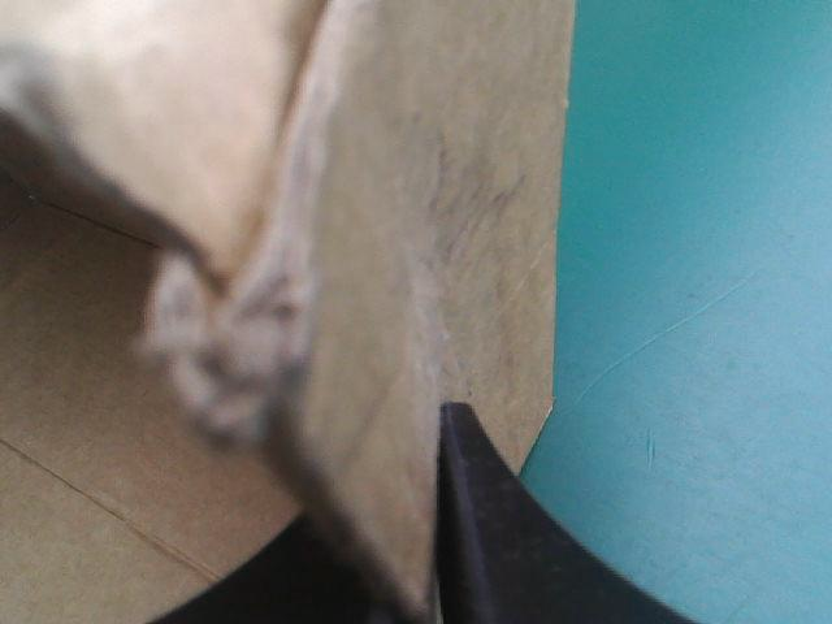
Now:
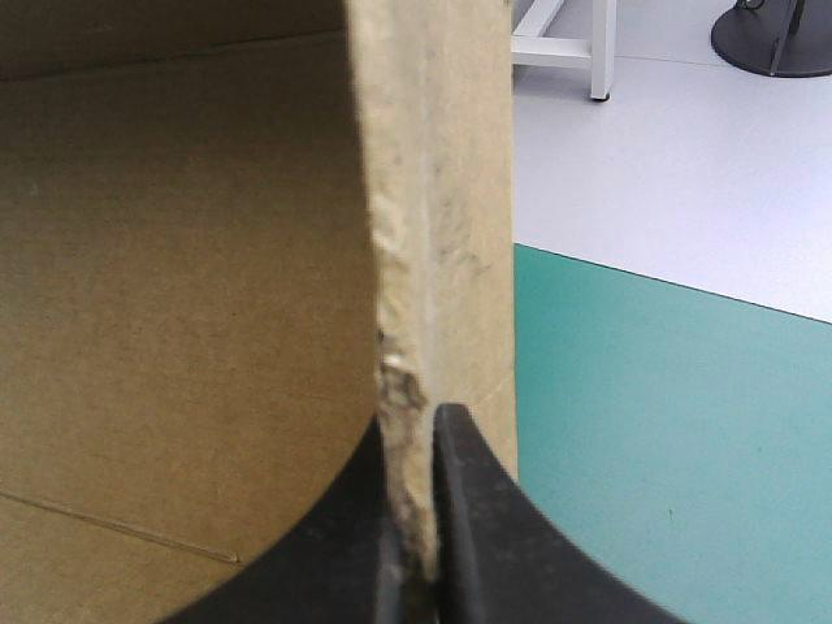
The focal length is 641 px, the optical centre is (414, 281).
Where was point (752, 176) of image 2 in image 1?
out of view
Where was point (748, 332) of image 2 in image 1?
out of view
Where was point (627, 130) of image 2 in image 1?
out of view
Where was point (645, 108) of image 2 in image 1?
out of view
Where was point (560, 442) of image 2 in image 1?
[787, 50]
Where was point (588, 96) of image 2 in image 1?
out of view
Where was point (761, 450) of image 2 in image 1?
out of view
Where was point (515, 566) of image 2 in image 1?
on the gripper
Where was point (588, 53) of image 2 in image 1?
out of view
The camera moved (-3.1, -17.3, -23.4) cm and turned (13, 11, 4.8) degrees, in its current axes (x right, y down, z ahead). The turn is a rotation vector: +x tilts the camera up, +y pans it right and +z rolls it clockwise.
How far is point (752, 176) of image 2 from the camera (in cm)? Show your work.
Same point in image 1: out of view, so can't triangulate
Estimated depth ≈ 185.9 cm
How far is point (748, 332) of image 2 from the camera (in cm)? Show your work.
Same point in image 1: out of view, so can't triangulate
Estimated depth ≈ 57.3 cm
